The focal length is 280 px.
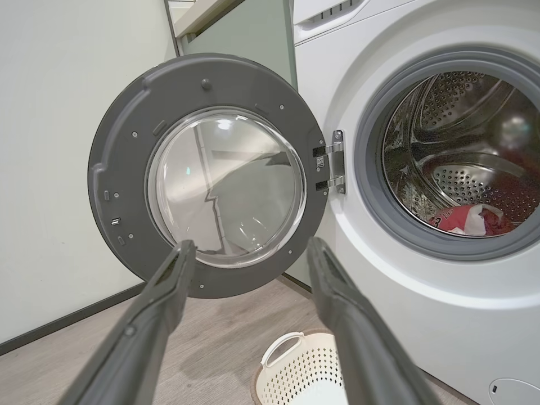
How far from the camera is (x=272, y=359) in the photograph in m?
0.555

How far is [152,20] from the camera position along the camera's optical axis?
38.41 inches

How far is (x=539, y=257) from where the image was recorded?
0.413 m

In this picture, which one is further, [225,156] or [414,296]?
[414,296]

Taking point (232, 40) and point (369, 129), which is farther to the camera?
point (232, 40)

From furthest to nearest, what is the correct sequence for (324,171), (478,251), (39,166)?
1. (39,166)
2. (324,171)
3. (478,251)

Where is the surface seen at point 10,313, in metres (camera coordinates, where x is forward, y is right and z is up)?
(0.890, -0.932, -0.402)

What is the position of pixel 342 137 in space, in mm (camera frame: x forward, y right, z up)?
(602, 154, 139)

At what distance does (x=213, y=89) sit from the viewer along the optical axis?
0.460 meters

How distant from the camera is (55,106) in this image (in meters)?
0.865

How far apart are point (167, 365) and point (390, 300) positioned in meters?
0.619

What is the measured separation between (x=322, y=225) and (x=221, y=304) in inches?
20.19

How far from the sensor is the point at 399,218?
600 millimetres

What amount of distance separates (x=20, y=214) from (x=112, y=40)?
0.687 metres

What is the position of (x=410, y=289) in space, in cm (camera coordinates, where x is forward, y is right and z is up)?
(58.3, 28.8, -18.0)

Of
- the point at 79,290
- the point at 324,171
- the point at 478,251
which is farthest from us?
the point at 79,290

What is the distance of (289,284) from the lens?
41.12 inches

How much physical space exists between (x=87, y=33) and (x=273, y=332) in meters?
1.159

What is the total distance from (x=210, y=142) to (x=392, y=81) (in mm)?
332

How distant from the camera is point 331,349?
0.616m

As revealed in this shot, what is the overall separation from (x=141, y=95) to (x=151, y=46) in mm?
749

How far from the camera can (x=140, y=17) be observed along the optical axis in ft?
3.123

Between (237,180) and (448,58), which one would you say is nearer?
(448,58)
